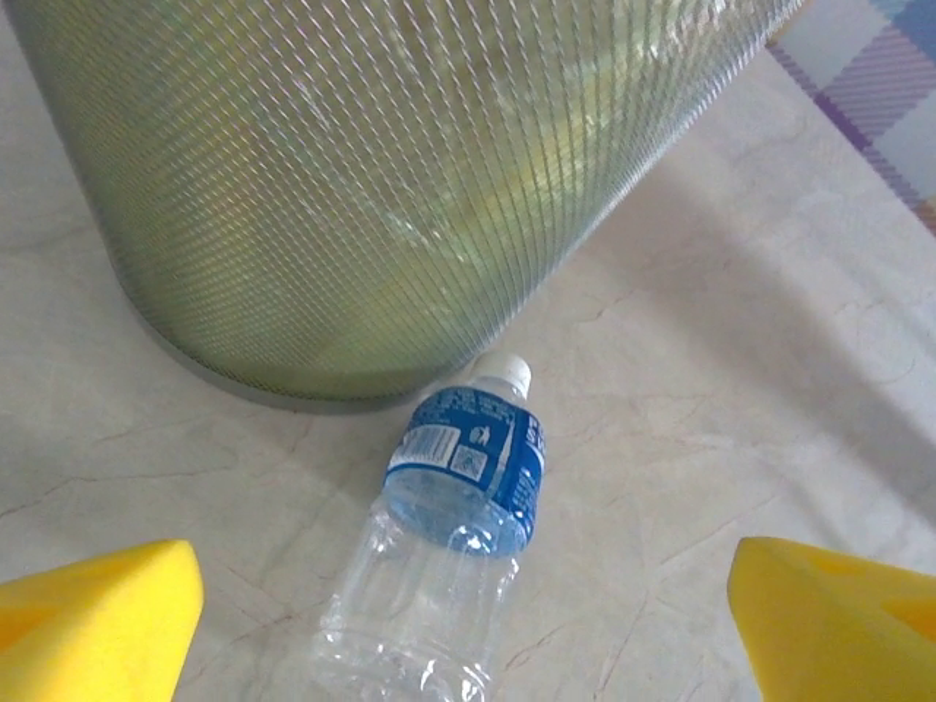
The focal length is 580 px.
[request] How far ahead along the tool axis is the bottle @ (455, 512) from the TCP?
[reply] Approximately 9.9 centimeters.
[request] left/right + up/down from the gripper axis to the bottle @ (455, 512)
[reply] Left 0.2 centimeters; down 7.5 centimeters.
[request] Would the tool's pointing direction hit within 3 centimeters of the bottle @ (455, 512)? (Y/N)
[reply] N.
